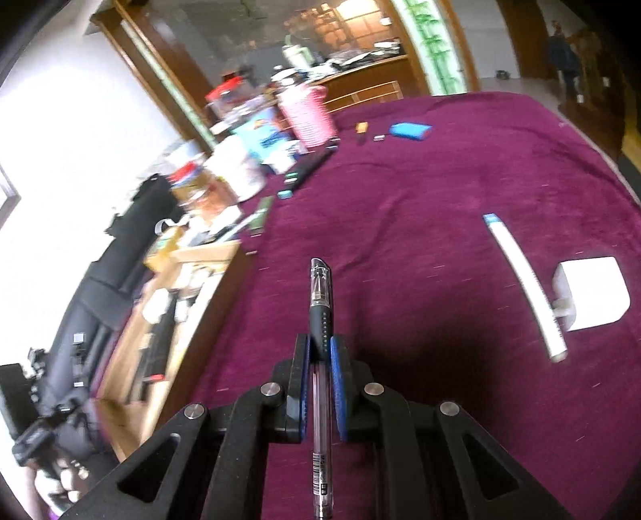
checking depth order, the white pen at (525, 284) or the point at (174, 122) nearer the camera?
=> white pen at (525, 284)
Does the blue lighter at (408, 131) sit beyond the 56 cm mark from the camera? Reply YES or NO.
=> NO
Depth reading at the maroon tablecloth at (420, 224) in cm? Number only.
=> 23.1
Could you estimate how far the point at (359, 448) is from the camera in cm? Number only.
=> 12.5
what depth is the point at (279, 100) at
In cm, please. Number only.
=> 43.2
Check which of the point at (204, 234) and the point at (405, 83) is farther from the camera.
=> point at (405, 83)
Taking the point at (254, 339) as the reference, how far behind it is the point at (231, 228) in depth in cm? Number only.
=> 17.1
